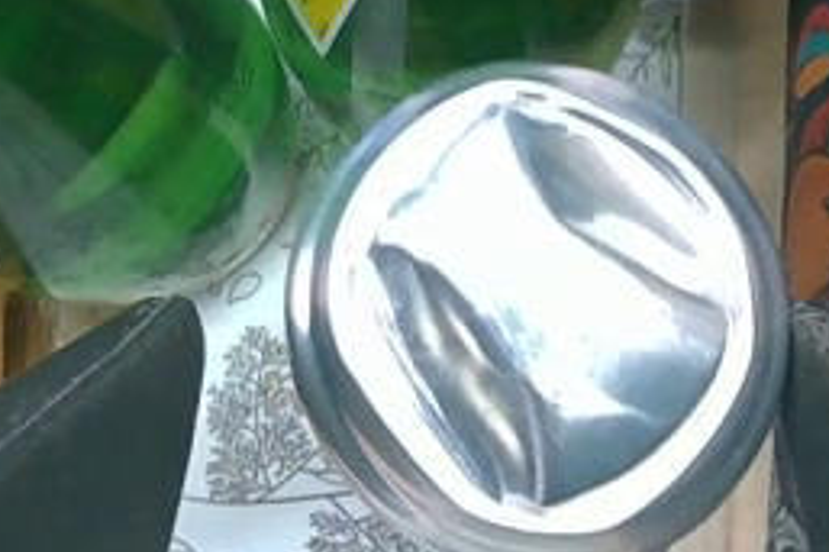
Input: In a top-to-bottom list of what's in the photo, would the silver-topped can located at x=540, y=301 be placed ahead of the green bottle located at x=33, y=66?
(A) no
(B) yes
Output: A
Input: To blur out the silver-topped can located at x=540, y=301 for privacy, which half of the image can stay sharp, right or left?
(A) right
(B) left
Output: B
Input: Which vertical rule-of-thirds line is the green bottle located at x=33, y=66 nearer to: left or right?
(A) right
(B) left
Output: B
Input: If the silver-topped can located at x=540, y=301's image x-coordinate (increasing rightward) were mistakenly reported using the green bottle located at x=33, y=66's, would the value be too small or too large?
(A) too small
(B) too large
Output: A
